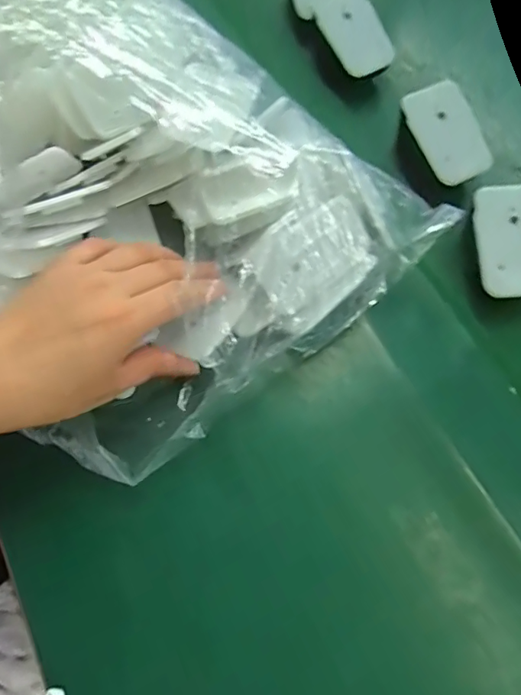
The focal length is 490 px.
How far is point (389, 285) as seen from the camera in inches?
11.66

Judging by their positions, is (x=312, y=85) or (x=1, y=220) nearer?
(x=1, y=220)

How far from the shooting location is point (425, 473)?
299 millimetres

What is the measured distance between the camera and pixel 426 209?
0.292 meters

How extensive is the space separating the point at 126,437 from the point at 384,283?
17.8 cm

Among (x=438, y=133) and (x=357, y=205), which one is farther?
(x=438, y=133)

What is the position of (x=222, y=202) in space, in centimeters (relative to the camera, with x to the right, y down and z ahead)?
(-2.3, -9.0, 30.5)

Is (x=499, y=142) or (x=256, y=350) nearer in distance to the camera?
(x=256, y=350)

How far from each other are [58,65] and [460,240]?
253 mm

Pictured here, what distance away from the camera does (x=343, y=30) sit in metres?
0.360

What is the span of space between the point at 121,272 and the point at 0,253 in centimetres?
7.3

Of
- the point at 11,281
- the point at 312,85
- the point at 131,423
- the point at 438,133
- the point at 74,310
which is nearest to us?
the point at 74,310

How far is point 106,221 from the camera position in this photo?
31.8 centimetres

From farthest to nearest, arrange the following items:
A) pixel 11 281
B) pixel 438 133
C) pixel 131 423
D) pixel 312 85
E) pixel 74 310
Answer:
pixel 312 85, pixel 438 133, pixel 131 423, pixel 11 281, pixel 74 310

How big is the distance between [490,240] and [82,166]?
0.824 feet

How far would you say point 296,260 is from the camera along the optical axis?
0.912 feet

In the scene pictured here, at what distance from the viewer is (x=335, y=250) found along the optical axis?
281mm

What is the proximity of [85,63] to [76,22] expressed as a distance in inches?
1.07

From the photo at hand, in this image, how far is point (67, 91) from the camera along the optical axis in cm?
27.5

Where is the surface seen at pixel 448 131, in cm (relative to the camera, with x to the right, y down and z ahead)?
(12.4, -14.2, 32.4)

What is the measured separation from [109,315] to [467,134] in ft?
0.847

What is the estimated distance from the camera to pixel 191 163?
29.0 cm

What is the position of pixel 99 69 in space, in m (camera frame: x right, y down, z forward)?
(-0.090, -0.155, 0.275)
